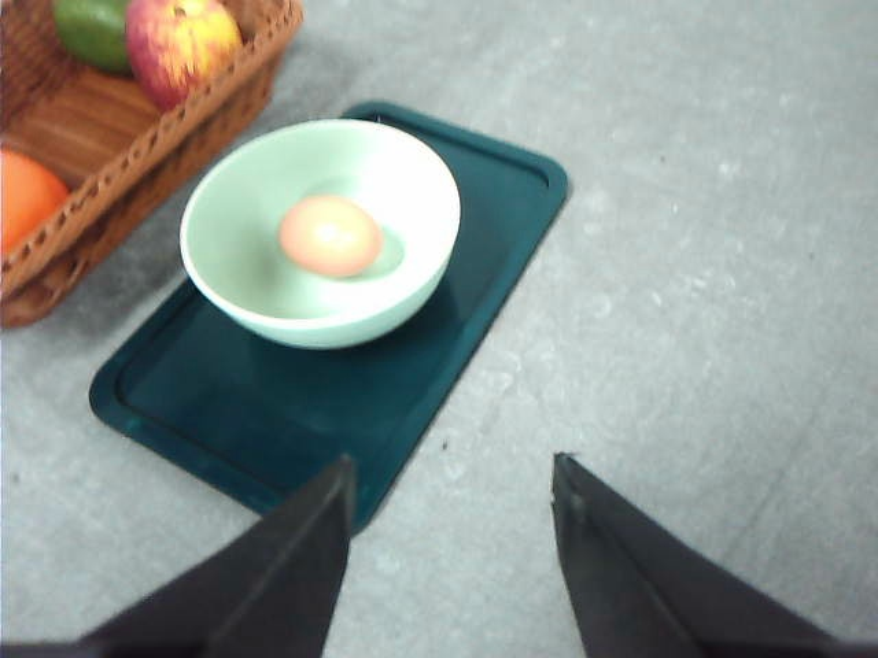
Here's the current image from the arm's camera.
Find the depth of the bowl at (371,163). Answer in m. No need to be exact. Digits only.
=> 0.34
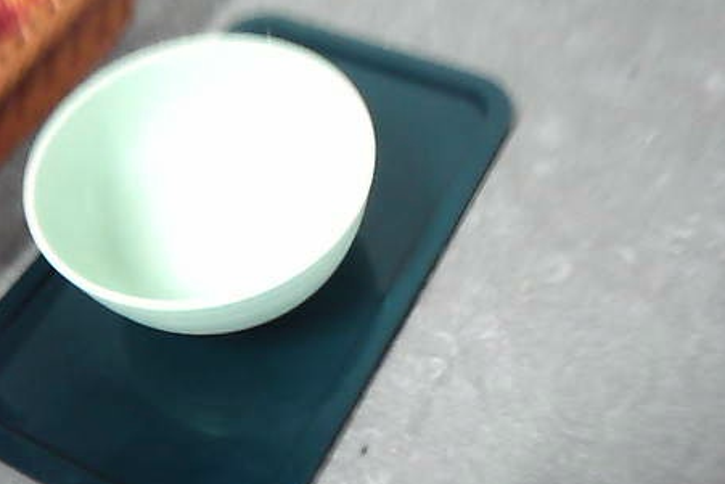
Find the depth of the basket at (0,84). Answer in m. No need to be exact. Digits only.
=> 0.32
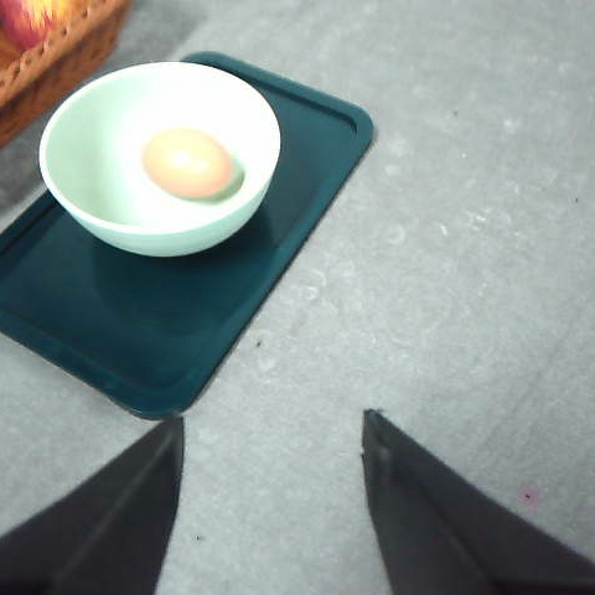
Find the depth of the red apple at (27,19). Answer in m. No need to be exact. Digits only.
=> 0.39
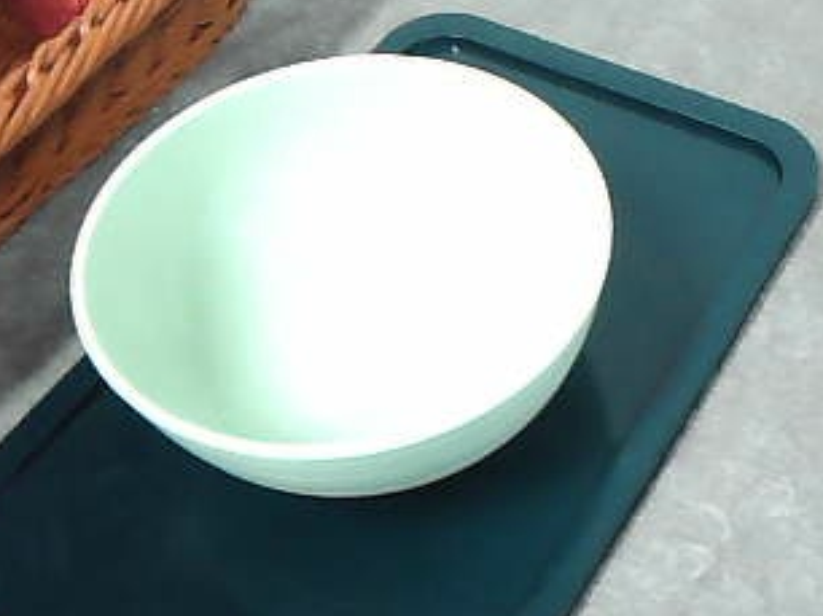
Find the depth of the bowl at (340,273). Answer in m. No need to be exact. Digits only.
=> 0.36
